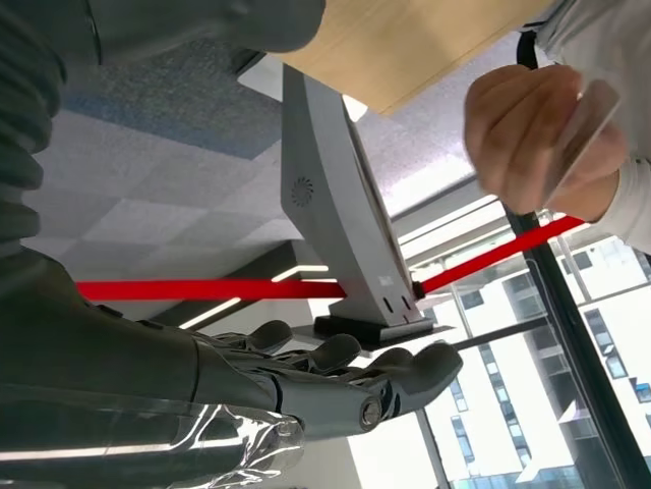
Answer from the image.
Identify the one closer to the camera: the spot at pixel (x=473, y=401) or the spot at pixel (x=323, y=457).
the spot at pixel (x=323, y=457)
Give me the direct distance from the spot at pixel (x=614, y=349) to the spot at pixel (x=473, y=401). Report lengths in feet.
3.7 feet
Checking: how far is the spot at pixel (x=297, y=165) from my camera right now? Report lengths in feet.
4.5 feet
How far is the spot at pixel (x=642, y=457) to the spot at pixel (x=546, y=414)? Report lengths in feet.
2.1 feet
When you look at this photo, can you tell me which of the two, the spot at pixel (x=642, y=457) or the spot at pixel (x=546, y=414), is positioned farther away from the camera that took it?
the spot at pixel (x=546, y=414)
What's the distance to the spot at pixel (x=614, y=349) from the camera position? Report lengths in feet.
9.7 feet
